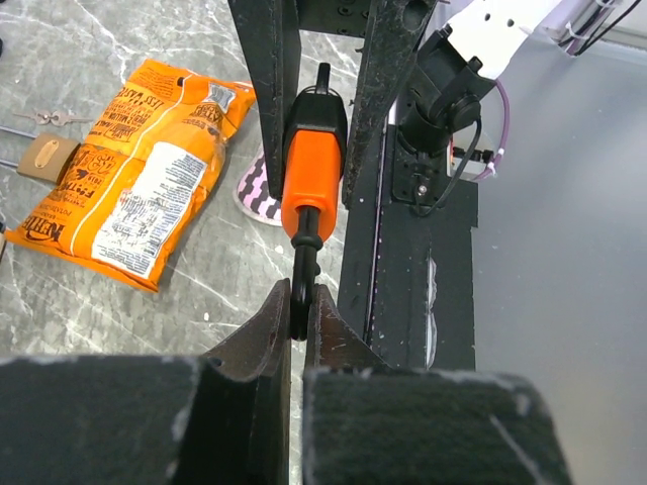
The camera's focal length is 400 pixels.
Which is at less depth: pixel (97, 62) or pixel (141, 181)?
[A] pixel (97, 62) [B] pixel (141, 181)
Answer: [B]
Distance from pixel (260, 201) to pixel (63, 248)?
[A] 0.328 m [B] 0.204 m [C] 0.127 m
Answer: [B]
Check: pixel (605, 378) nearer than 1.1 m to camera?
[A] No [B] Yes
Answer: [B]
Which one is farther, camera-wise: pixel (357, 31) or pixel (260, 201)?
[A] pixel (260, 201) [B] pixel (357, 31)
Answer: [A]
From the camera, how far is pixel (128, 180)?
[A] 0.868 m [B] 1.788 m [C] 0.422 m
Answer: [C]
Estimate the camera's range to pixel (63, 248).
[A] 0.875 m [B] 0.392 m [C] 0.585 m
Answer: [B]
